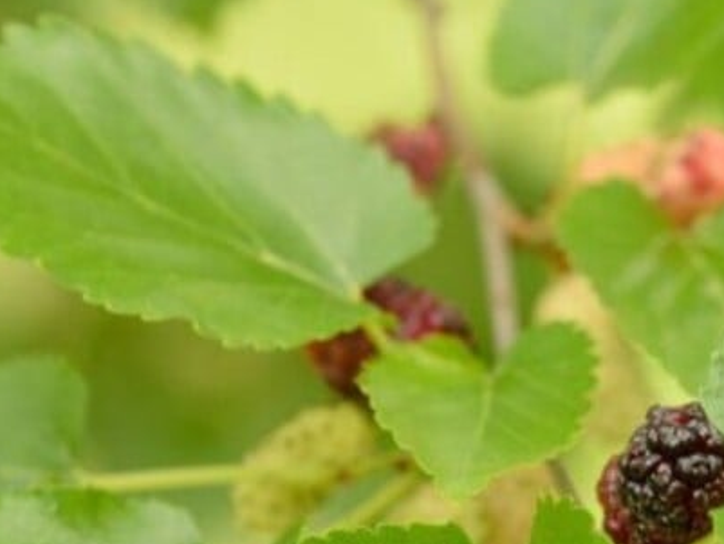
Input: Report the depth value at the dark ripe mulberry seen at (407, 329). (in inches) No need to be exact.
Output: 15in
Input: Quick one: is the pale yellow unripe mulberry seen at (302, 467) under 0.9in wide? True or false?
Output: true
